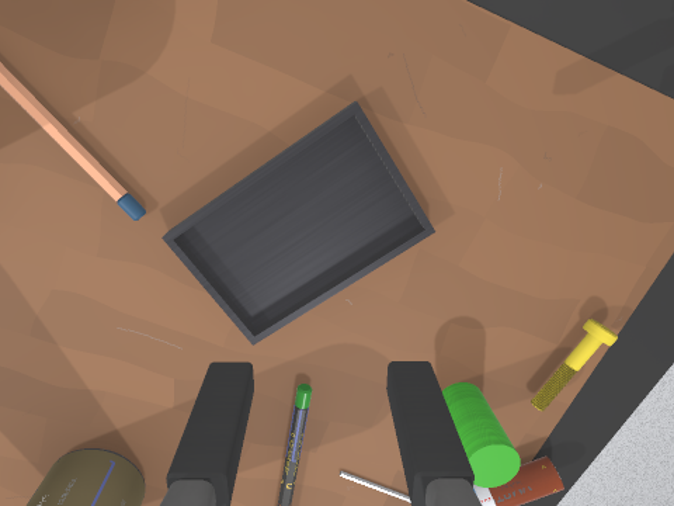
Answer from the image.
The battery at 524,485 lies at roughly 0.25 m from the camera.
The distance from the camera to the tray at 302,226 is 0.21 m.
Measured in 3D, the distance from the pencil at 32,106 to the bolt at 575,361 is 0.28 m.
